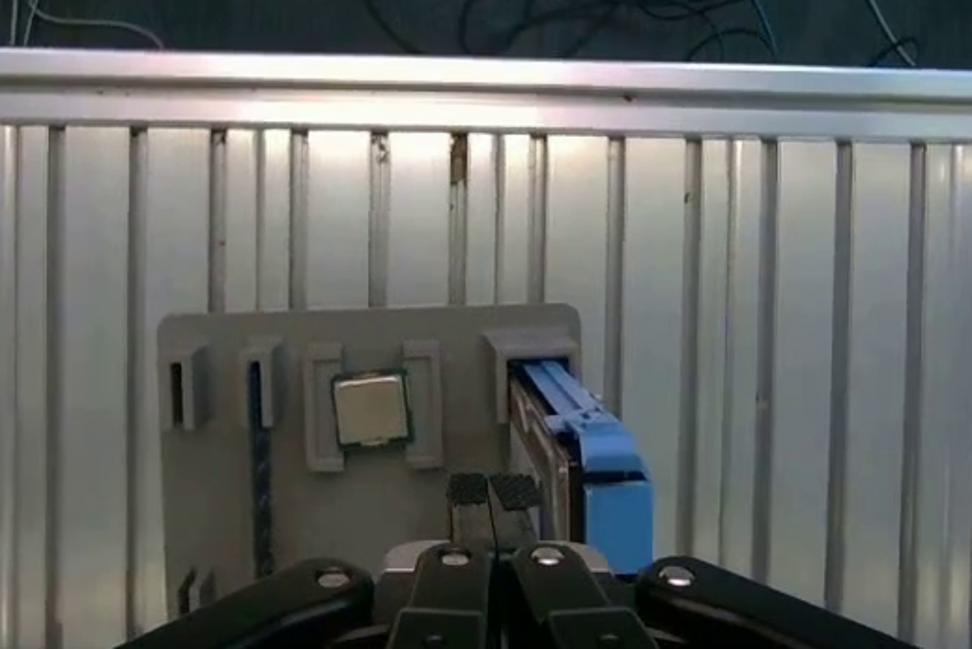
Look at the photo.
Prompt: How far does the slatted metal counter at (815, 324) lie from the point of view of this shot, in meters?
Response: 0.380

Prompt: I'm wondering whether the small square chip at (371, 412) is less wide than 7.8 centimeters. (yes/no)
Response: Yes.

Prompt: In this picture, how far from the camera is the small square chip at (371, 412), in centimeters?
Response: 35.0

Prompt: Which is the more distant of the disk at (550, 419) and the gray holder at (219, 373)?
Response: gray holder

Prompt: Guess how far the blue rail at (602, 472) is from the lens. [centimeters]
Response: 21.6

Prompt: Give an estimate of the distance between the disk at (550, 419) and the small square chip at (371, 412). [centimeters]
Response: 12.7

